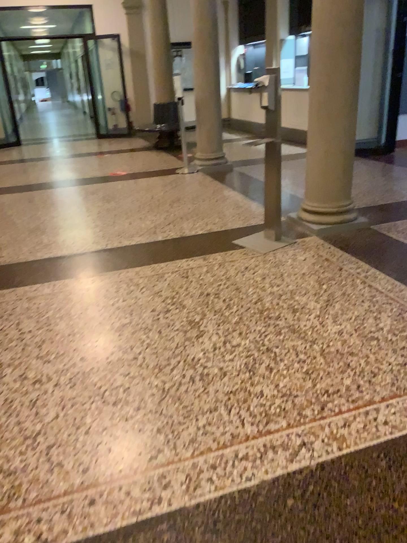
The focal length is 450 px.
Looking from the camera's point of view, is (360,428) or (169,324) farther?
(169,324)

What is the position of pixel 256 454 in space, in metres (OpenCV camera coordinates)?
(0.20, 0.71, 1.70)

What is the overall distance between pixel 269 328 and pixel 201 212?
91.6 inches

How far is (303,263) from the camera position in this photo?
341cm

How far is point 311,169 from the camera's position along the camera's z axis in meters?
3.87

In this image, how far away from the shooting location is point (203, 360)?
2.29 m

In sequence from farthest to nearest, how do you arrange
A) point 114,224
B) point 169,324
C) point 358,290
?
1. point 114,224
2. point 358,290
3. point 169,324

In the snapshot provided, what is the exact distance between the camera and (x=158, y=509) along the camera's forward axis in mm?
1515

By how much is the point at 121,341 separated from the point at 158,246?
58.7 inches

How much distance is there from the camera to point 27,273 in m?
3.53

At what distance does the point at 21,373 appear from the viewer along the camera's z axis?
7.51 feet

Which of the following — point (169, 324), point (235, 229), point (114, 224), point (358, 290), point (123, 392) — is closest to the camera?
point (123, 392)

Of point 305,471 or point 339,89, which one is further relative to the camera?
point 339,89

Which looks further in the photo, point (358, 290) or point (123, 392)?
point (358, 290)

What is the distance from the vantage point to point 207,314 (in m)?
2.76

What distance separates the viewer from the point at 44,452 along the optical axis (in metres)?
1.78

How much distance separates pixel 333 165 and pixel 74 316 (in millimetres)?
2424

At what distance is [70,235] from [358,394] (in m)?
3.15

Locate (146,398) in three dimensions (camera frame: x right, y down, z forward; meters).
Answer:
(-0.25, 0.60, 2.04)

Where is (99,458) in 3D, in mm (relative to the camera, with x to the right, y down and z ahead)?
(-396, 741, 1736)

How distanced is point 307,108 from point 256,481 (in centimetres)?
304

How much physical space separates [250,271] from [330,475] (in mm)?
1862

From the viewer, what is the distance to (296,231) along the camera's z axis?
3.97m
